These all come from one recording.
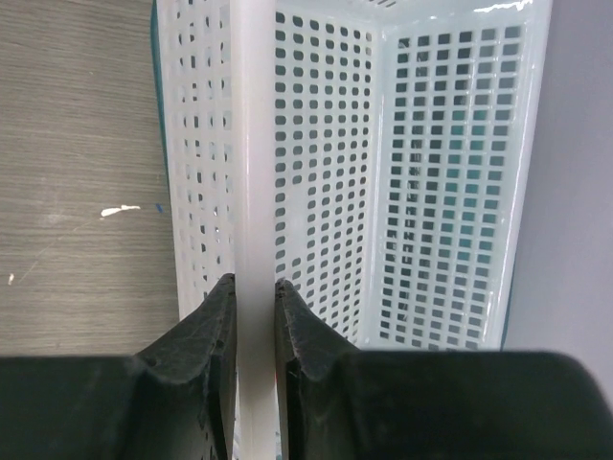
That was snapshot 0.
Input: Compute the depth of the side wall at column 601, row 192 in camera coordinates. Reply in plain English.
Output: That's 30.9 cm.
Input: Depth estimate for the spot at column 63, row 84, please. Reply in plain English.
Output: I'd estimate 25.9 cm.
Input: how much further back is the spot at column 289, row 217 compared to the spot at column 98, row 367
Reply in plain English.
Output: The spot at column 289, row 217 is 21.5 cm farther back.
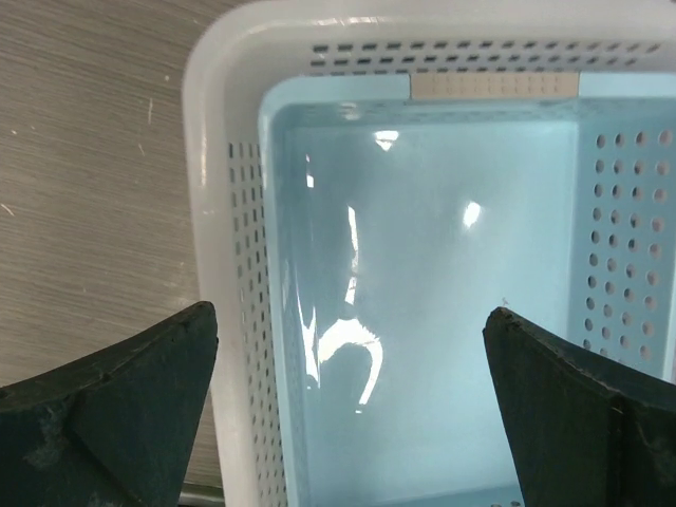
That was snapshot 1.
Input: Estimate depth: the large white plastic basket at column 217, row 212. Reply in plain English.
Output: It's roughly 18.5 cm from the lens.
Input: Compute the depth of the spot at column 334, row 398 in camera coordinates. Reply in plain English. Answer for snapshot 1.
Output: I'd estimate 33.5 cm.
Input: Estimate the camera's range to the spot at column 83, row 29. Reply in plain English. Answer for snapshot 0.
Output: It's 25.7 cm away.
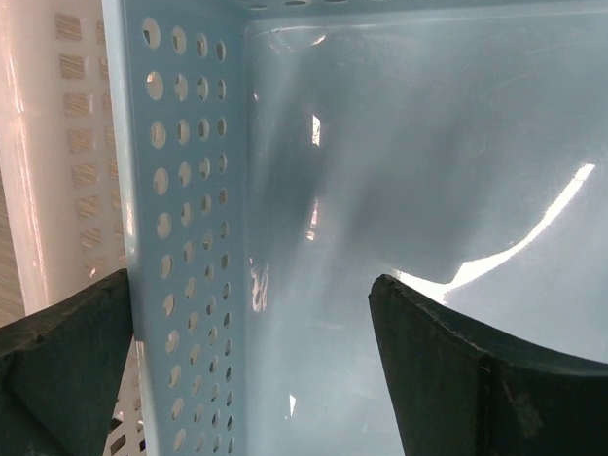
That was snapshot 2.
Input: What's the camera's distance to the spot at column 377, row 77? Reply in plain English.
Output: I'd say 21.1 cm.
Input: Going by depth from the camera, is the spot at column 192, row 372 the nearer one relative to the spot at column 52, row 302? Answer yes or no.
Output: no
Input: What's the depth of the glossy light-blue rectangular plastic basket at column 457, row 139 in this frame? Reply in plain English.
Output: Roughly 21.4 cm.
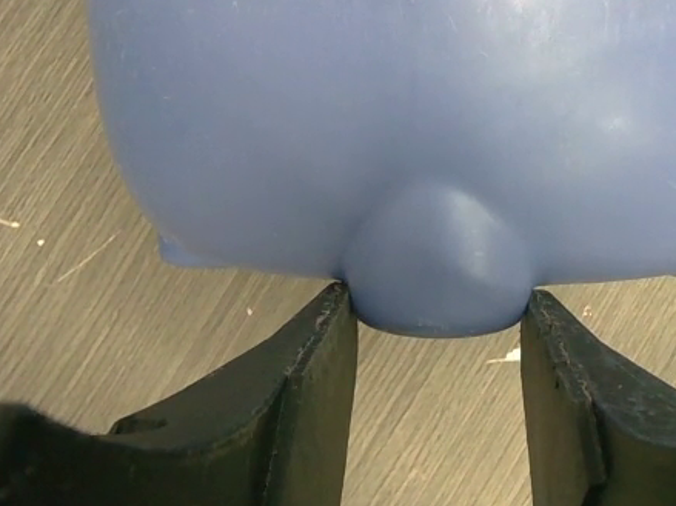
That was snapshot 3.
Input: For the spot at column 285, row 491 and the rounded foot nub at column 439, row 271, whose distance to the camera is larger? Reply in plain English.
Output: The rounded foot nub at column 439, row 271 sits farther back.
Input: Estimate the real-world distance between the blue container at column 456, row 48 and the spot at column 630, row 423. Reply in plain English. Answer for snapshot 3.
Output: That's roughly 6.5 cm.
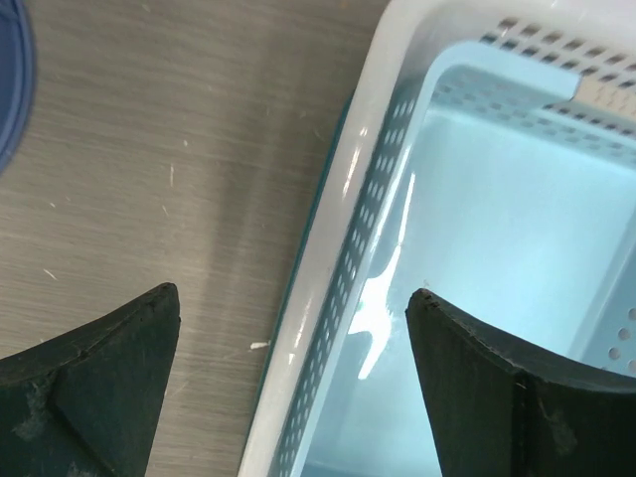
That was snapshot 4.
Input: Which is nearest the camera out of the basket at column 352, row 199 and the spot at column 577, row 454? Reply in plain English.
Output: The spot at column 577, row 454, I think.
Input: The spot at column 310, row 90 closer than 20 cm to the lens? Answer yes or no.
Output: no
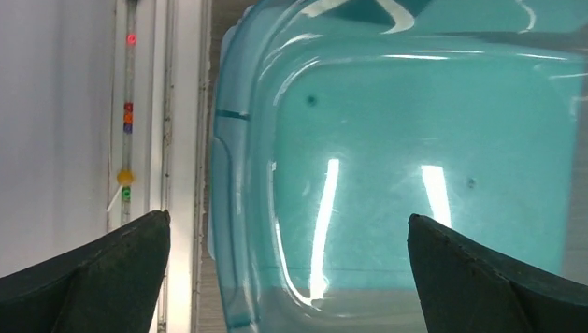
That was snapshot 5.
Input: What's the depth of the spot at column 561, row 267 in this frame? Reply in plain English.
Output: I'd say 32.2 cm.
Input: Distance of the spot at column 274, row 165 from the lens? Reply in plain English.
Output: It's about 27.6 cm away.
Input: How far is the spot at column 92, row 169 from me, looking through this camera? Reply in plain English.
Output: Approximately 33.3 cm.
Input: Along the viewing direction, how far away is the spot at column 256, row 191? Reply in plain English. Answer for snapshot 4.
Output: It's 31.8 cm away.
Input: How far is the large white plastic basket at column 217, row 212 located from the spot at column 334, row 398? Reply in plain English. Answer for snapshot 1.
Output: About 19.9 cm apart.
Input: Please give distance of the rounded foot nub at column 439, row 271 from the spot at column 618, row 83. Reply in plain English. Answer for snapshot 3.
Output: I'd say 4.5 cm.
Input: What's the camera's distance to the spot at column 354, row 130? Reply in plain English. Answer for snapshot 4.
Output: Close to 16.9 cm.
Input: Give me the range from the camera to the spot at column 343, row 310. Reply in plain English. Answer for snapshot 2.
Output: I'd say 24.8 cm.
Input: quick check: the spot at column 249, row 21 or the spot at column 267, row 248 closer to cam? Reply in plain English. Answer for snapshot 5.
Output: The nearer one is the spot at column 249, row 21.
